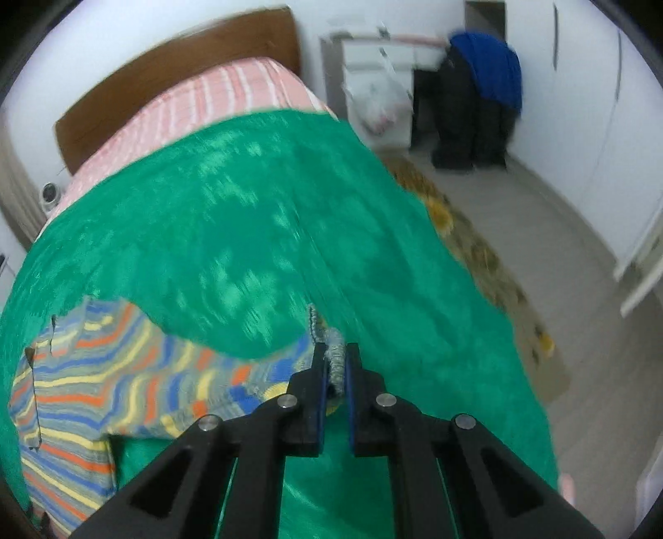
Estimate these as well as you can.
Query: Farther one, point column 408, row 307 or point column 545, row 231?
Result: point column 545, row 231
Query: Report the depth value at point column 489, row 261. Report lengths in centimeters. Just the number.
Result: 94.0
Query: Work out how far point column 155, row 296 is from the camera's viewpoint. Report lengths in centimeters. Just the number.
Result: 24.4
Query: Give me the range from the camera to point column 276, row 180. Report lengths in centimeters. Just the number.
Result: 35.5
